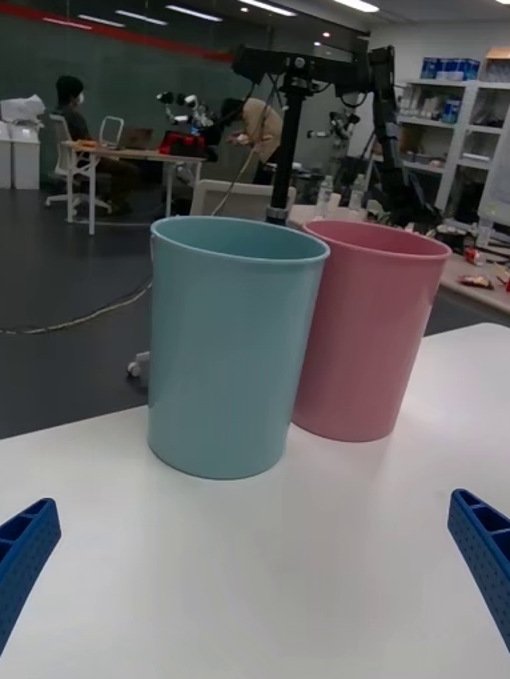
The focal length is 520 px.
(1) does the spot at (340,276) exceed 1.3 meters in distance from the camera
A) Yes
B) No
Solution: B) No
(2) how far behind the spot at (15,491), depth-wise, is the spot at (224,84)?
A) 19.46 meters
B) 11.52 meters
C) 32.88 meters
D) 6.82 meters
Solution: D) 6.82 meters
(3) So is the spot at (157,657) further from the camera than 0.5 meters, would you say?
A) No
B) Yes
Solution: A) No
(4) Check if the spot at (121,187) is closer to camera than the spot at (4,428).
A) Yes
B) No
Solution: B) No
(5) i need the depth for the spot at (461,304)
A) 3.77 meters
B) 1.72 meters
Solution: B) 1.72 meters
(6) The spot at (157,657) and the spot at (224,84): distance?
A) 7.87 meters
B) 0.93 meters
C) 1.90 meters
D) 3.87 meters
Solution: A) 7.87 meters
(7) dist the spot at (461,304) to the spot at (15,491)?
A) 0.87 meters
B) 0.49 meters
C) 2.81 meters
D) 1.56 meters
Solution: D) 1.56 meters
